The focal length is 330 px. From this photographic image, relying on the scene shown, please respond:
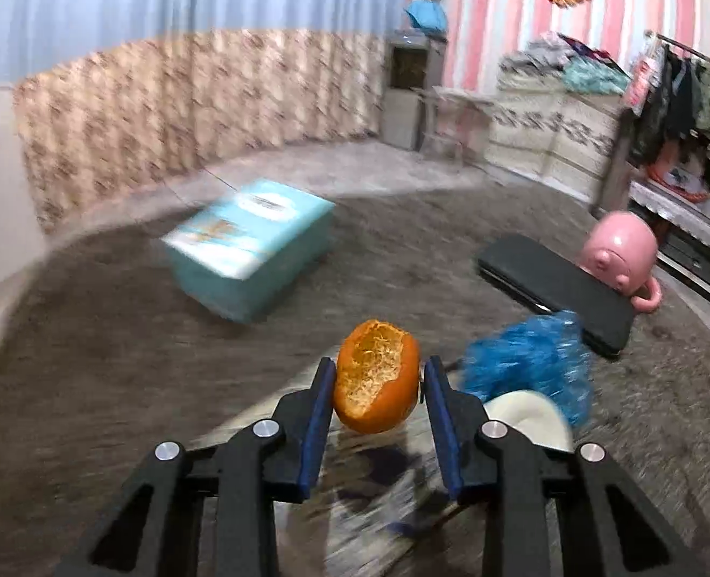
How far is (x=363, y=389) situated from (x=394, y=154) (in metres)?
2.564

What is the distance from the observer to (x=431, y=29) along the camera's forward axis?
200.7 cm

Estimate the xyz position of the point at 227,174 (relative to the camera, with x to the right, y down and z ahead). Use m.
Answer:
(-0.825, -0.727, 1.945)

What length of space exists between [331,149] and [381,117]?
0.607 meters

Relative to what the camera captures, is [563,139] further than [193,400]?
Yes

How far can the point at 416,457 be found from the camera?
5.52 inches

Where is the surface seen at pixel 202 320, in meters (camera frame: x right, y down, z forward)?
(-0.107, 0.022, 0.215)

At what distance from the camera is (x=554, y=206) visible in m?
0.381

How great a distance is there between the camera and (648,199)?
4.205ft

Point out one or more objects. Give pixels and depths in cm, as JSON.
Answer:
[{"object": "cream cup", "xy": [527, 416], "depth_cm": 12.7}, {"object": "blue wrapper", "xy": [530, 368], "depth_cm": 14.5}, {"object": "orange peel", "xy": [377, 384], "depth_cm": 10.3}]

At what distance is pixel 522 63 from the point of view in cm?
142.5

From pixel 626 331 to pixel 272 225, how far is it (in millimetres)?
290

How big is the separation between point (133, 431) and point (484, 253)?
293mm

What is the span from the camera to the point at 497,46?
6.116 ft

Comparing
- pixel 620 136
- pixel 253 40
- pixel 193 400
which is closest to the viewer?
pixel 193 400

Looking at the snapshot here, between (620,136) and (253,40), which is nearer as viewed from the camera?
(620,136)

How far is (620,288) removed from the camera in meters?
0.227

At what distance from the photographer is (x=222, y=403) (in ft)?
0.555
